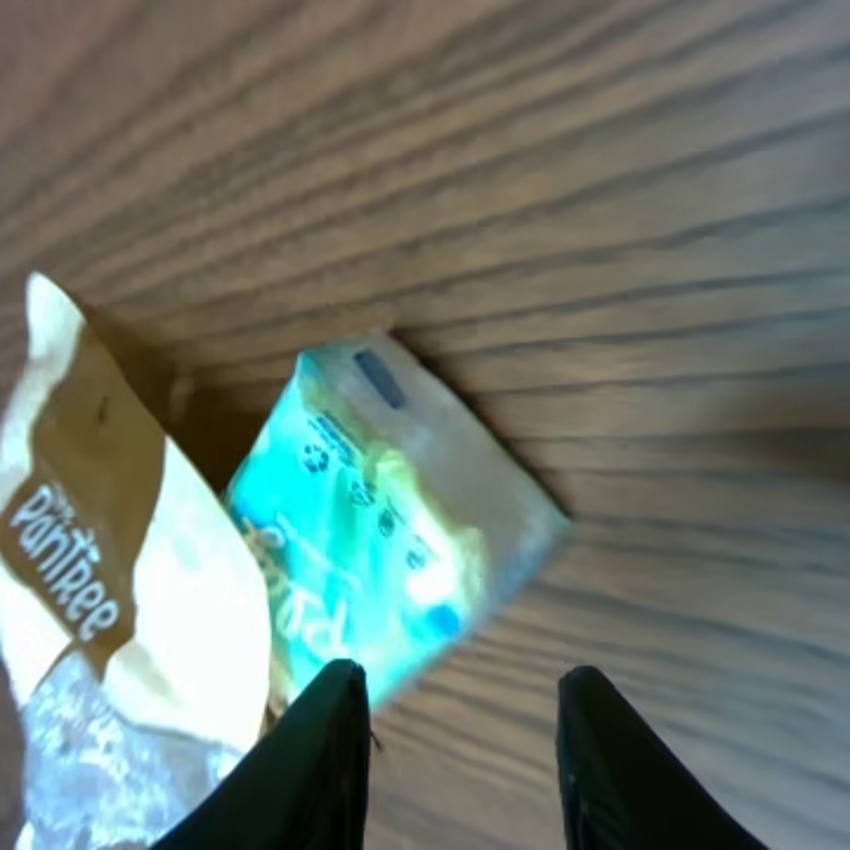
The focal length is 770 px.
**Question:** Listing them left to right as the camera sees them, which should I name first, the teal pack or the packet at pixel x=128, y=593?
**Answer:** the packet

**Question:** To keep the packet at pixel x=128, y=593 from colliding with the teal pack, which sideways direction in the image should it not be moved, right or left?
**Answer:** right

